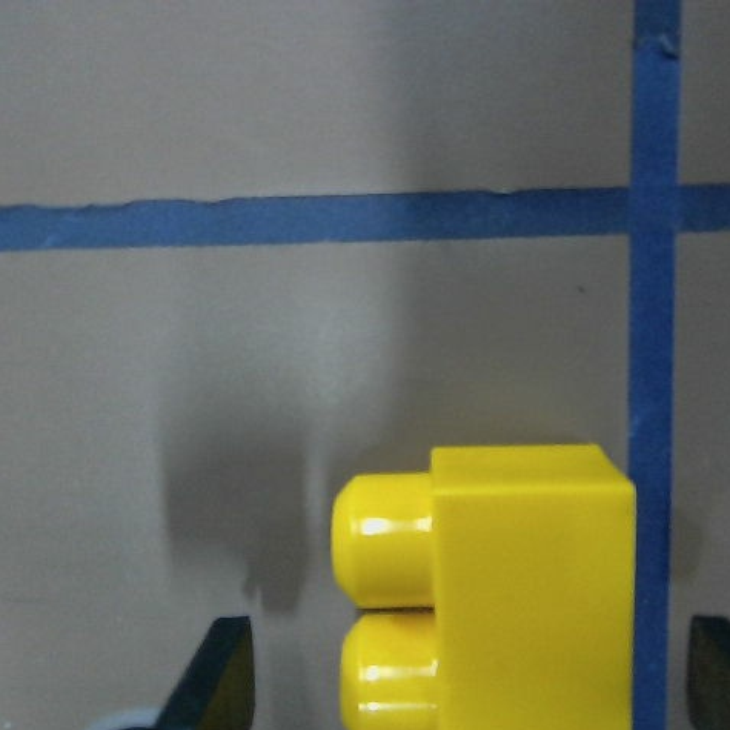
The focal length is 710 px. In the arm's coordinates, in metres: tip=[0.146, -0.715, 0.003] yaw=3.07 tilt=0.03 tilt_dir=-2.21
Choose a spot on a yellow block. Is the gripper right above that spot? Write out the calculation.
Yellow block: at (511, 538)
Where the gripper would land: (475, 627)
Gap right in the picture: about 0.005 m
Gap up in the picture: about 0.027 m
Picture right, in the arm's axes = (cos(yaw), sin(yaw)) = (cos(3.07), sin(3.07)) = (-0.997, 0.072)
Picture up, in the arm's axes = (-sin(yaw), cos(yaw)) = (-0.072, -0.997)
Move = gap right * picture right + gap up * picture up = 0.005 * (-0.997, 0.072) + 0.027 * (-0.072, -0.997) = (-0.007, -0.027) m
New position = tip + move = (0.146, -0.715) + (-0.007, -0.027) = (0.139, -0.742) m
Distance to move = sqrt((-0.007)^2 + (-0.027)^2) = 0.028 m
Lined up (within 0.02 m)? 0.028 >= 0.02, so no
